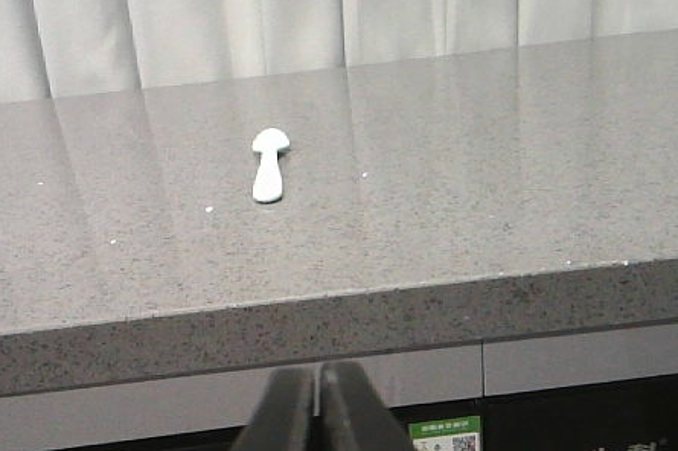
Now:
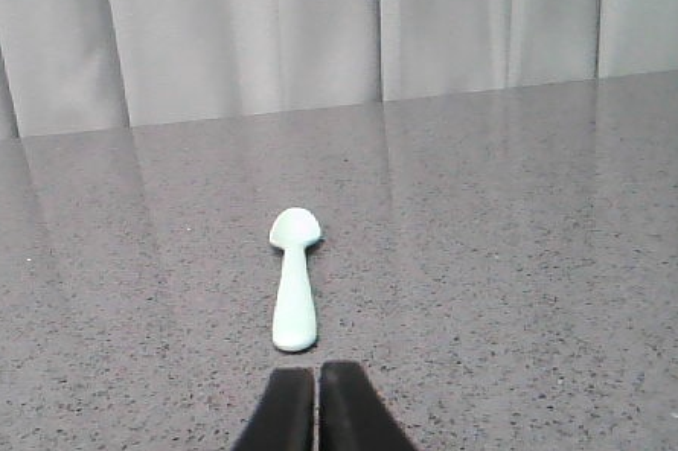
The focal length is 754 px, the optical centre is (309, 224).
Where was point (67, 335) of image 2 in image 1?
[116, 204]
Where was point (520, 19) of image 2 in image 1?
out of view
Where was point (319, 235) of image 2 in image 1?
[287, 145]
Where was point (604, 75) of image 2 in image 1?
[522, 44]
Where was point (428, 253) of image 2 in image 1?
[363, 154]
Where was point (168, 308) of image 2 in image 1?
[183, 188]
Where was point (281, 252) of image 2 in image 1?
[261, 158]
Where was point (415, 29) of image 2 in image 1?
[370, 8]
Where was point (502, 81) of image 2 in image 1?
[441, 49]
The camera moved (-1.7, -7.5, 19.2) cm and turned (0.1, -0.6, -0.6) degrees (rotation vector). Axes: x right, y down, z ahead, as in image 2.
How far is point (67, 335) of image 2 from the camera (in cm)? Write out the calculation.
Same point in image 1: (116, 204)
Lens distortion: small
With the camera's turn undone = (116, 204) rotated by (-0.1, 0.6, 0.6) degrees = (125, 203)
Shift in y = 203 - 335 = -132 px
Pixels from centre = 203 - 224 = -21 px
Depth = (focal length * move down - pixels from centre * move ahead) / shift = (754 * (-7.5) - (-21) * 19.2) / (-132) = (-5655 - (-403.2)) / (-132) = -5251.8 / (-132) = 39.8 cm
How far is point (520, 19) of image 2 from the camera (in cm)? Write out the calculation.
Same point in image 1: out of view, so can't triangulate
Depth by eye: about 77.9 cm
